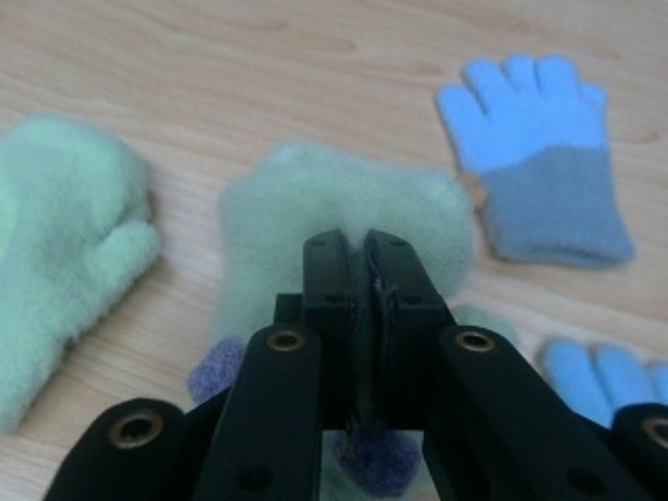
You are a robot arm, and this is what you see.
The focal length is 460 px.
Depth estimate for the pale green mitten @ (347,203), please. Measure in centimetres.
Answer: About 10.4 cm
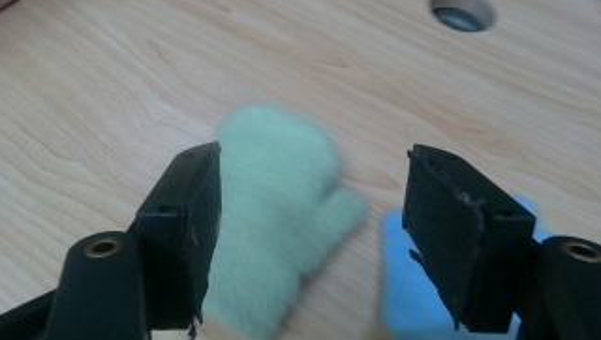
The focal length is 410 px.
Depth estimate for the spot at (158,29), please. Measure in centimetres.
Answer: About 27.8 cm
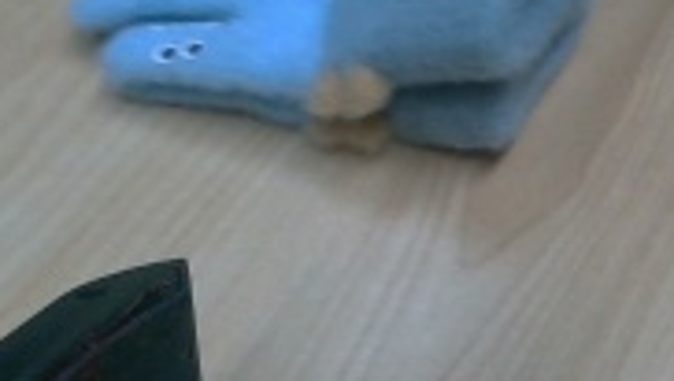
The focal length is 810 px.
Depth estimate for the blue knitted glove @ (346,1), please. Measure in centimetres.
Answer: About 19.3 cm
